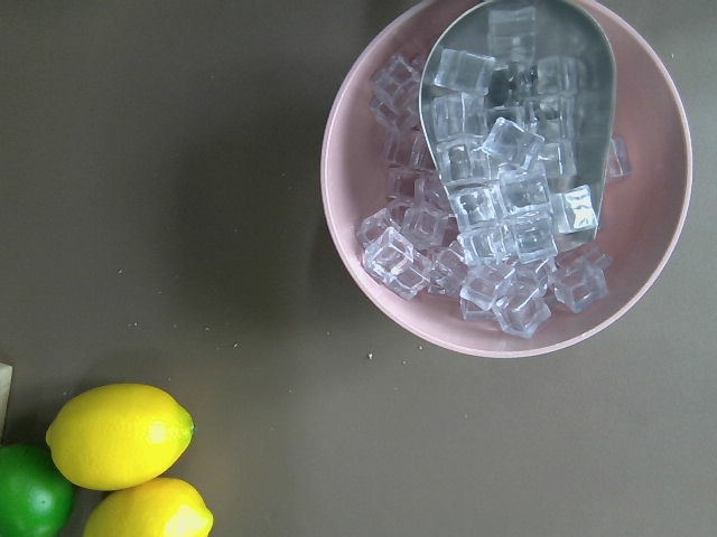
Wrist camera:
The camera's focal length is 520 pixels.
- How far is the spot at pixel (211,58) from me, looking through this camera in mm? Answer in JSON.
- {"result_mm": 364}
- Estimate the camera's range to the pink bowl seen at (355,220). Report lengths in mm. Answer in JSON.
- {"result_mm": 324}
- What depth would a depth sensor at the camera report for the spot at pixel (605,205) in mm? Answer in JSON.
- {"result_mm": 336}
- Is it the spot at pixel (400,385) or the lemons seen at (118,434) that's farther from the camera? Answer in JSON.
- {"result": "spot at pixel (400,385)"}
- How far back from the lens is the spot at pixel (409,289) in mm? Answer in JSON.
- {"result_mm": 317}
- What depth would a depth sensor at the camera report for the spot at pixel (129,22) in mm? Answer in JSON.
- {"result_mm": 362}
- The spot at pixel (372,318): less than 300 millimeters from camera? Answer in JSON.
- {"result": false}
- From where this photo was taken, how far away is the spot at pixel (159,82) in mm? Answer in JSON.
- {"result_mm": 365}
